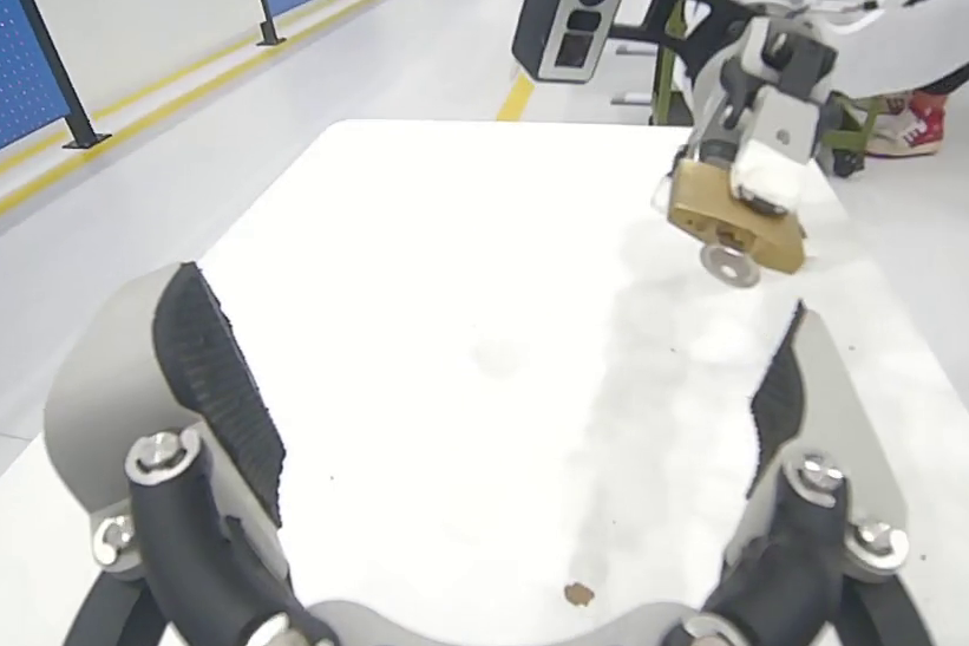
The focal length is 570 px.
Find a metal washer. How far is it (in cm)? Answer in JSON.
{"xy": [727, 262], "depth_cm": 19.0}
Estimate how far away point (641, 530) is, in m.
0.29
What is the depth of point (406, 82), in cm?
276.8
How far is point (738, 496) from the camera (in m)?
0.31
